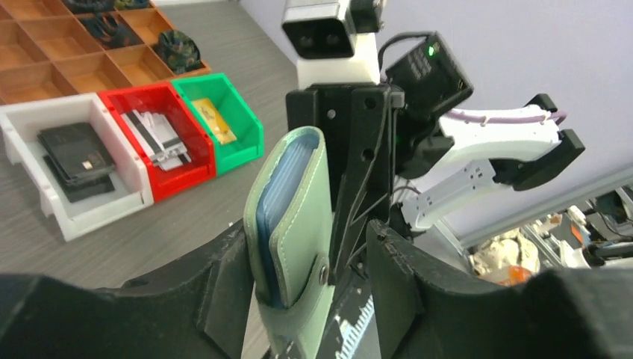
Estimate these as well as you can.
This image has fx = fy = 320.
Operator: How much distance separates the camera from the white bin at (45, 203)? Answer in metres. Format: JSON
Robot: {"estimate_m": 0.397}
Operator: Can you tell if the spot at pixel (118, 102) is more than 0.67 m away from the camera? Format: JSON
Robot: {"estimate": false}
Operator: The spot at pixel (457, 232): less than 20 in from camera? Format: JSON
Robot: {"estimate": false}
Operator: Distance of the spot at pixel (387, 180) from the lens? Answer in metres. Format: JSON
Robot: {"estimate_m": 0.228}
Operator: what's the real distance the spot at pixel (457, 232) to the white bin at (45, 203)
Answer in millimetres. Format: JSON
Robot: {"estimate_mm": 979}
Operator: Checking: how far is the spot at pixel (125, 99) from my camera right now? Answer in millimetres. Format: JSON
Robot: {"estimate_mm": 523}
